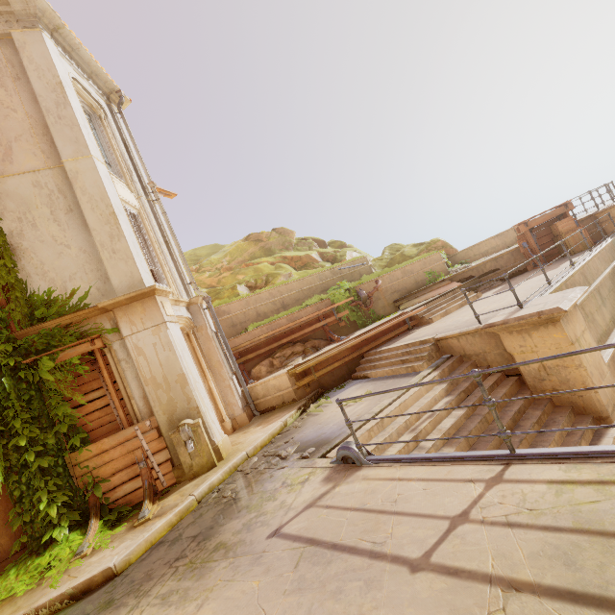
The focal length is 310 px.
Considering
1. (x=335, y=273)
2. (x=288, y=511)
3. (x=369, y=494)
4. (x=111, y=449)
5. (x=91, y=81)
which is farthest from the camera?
(x=335, y=273)

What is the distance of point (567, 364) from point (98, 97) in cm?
1540

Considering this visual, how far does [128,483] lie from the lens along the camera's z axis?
22.2 feet

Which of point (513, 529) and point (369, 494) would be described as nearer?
point (513, 529)

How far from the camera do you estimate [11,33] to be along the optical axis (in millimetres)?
8023

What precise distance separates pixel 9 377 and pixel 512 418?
1023cm

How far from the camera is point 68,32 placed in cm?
898

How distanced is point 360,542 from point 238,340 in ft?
33.7

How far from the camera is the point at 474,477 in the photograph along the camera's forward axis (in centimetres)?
332

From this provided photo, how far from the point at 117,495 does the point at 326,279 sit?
1217 cm

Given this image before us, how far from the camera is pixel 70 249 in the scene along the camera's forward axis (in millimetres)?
7574

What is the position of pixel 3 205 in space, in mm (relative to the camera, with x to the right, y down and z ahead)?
(-7275, -2448, 7355)

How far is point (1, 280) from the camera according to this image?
6.86 meters

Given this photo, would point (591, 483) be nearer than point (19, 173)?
Yes

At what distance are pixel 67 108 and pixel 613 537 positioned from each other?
40.5 feet

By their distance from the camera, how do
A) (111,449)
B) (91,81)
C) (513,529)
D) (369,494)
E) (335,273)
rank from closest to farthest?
(513,529) → (369,494) → (111,449) → (91,81) → (335,273)

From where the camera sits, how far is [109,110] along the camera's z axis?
35.8 ft

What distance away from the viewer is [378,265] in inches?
891

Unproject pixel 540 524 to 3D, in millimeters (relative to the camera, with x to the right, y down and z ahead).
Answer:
(1872, 1741, 2471)

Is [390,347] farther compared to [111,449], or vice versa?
[390,347]

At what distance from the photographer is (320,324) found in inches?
526

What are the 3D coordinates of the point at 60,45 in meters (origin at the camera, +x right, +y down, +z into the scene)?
(-7.23, -7.65, 8.98)

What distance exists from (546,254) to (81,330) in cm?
1753
